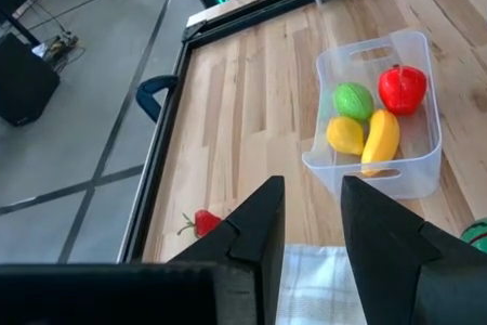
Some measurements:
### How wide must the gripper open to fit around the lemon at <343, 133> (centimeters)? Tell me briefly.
In reality, the lemon at <343, 133> is 4.2 centimeters wide.

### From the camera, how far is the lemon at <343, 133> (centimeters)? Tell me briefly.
The lemon at <343, 133> has a depth from the camera of 41.0 centimeters.

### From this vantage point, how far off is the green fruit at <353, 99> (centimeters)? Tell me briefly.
From the viewpoint of this photo, the green fruit at <353, 99> is 43.2 centimeters away.

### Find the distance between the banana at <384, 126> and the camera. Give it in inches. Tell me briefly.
From where the picture was taken, the banana at <384, 126> is about 15.7 inches away.

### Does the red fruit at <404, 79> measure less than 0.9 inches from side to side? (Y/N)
N

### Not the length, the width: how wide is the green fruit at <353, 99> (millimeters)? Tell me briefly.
The real-world width of the green fruit at <353, 99> is close to 52 millimeters.

